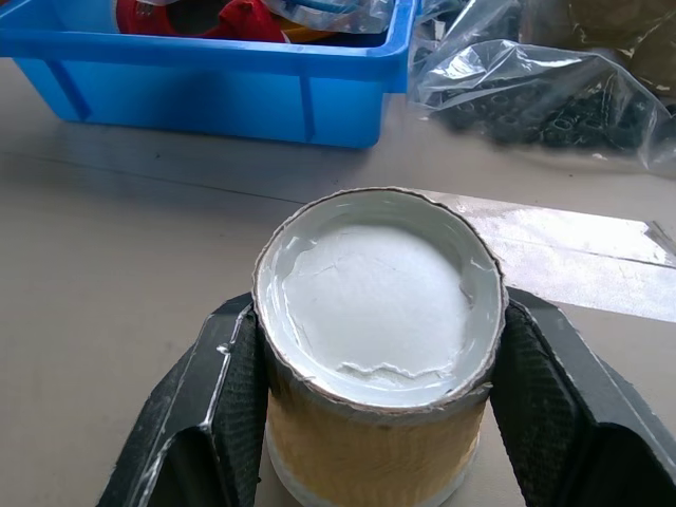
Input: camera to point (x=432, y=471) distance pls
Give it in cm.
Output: ~9.4 cm
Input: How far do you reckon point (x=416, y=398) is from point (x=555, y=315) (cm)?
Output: ~3.0 cm
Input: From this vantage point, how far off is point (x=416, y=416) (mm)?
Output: ~74 mm
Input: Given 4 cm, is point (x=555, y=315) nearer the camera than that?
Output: No
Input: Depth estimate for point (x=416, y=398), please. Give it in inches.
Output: ~3.0 in
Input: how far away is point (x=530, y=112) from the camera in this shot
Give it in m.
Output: ~0.244 m
